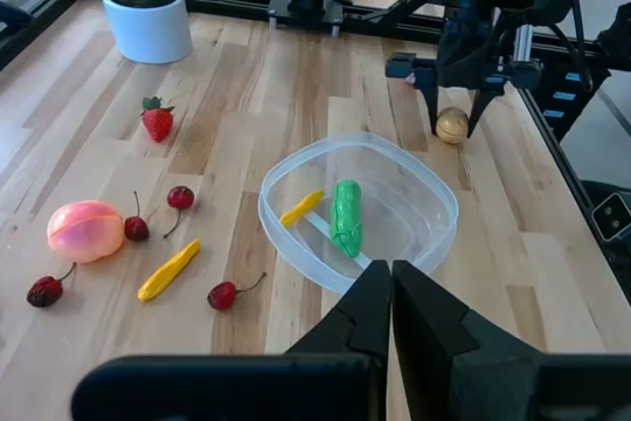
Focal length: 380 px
- Suppose the picture is mirrored left-to-right. Is the strawberry seen at [157, 116] then to the right or left of the green pepper seen at [347, 191]?
= right
- Would the strawberry seen at [157, 116] have a bigger row number than the green pepper seen at [347, 191] in an image array where row 0 is the top?
= no
- Which would a vertical shutter slit moving right-to-left across the frame expose last, the strawberry seen at [157, 116] or the green pepper seen at [347, 191]?
= the strawberry
- In a Cartesian frame with y pointing up over the image, would subtracting the y of the strawberry seen at [157, 116] from the y of the green pepper seen at [347, 191] give a positive or negative number?
= negative
